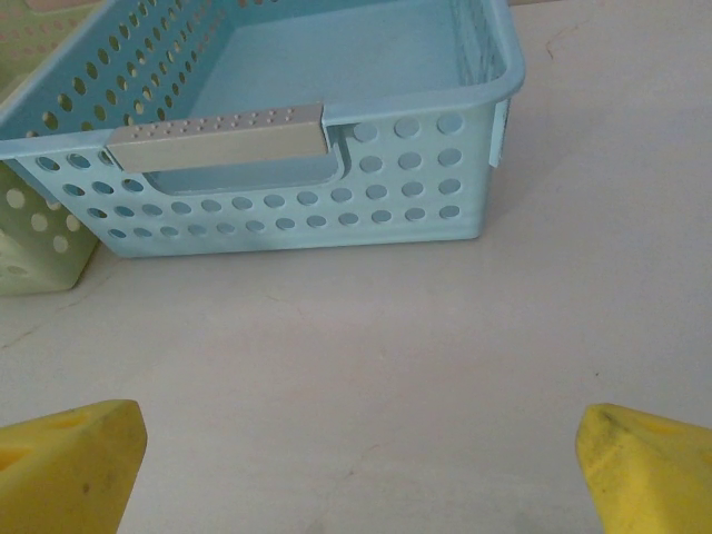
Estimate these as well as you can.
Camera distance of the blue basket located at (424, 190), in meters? 0.17 m
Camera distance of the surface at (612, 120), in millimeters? 239 mm
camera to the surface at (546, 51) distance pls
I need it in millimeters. 290 mm
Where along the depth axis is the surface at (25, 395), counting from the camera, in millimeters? 195 mm
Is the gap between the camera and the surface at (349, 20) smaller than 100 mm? no
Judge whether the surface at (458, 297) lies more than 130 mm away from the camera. yes
